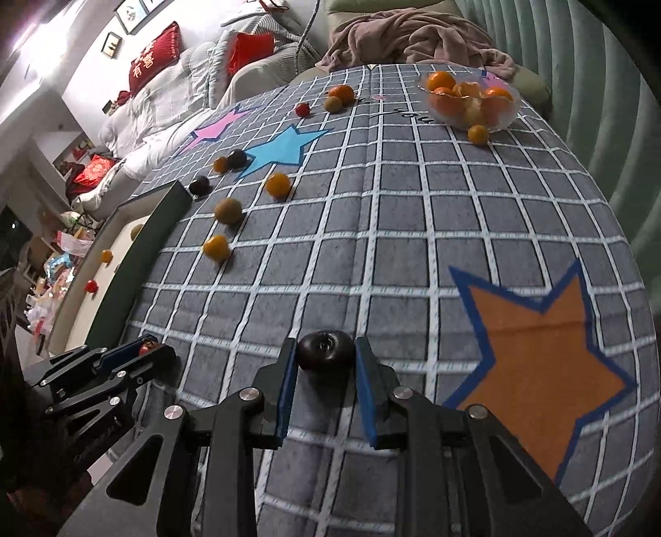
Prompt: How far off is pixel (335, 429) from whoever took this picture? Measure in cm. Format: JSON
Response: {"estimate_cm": 10.9}

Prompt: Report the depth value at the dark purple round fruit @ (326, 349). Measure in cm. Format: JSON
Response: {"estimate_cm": 10.8}

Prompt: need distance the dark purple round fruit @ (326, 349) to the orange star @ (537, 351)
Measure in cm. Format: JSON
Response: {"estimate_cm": 11.3}

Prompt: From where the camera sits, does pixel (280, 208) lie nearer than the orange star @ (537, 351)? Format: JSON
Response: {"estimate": false}

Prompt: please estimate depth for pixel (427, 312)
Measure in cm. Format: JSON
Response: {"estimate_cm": 12.9}

